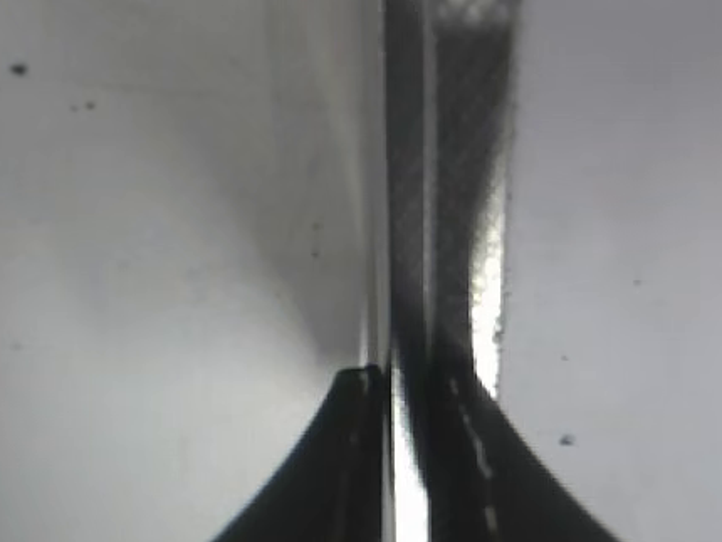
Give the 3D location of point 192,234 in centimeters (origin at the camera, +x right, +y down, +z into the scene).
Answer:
(-2.0, -0.4, 9.7)

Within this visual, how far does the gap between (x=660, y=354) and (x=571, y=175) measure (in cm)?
3.2

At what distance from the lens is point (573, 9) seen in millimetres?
84

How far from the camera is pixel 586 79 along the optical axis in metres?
0.09

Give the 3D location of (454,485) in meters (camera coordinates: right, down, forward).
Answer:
(0.011, 0.024, 0.095)

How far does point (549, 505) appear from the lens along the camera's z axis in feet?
0.28

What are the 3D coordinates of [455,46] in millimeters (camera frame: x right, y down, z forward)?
(10, -24, 86)

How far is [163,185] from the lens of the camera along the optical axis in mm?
94

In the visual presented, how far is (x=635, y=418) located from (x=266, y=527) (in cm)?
5.9

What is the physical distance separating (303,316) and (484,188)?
2.7cm

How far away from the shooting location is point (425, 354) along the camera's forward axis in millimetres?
108

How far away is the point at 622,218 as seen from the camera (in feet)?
0.32

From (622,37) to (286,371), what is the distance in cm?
5.7

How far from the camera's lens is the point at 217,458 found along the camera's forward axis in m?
0.11

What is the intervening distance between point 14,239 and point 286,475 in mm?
41

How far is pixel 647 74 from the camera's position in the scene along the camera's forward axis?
88mm

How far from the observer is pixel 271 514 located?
0.08 m
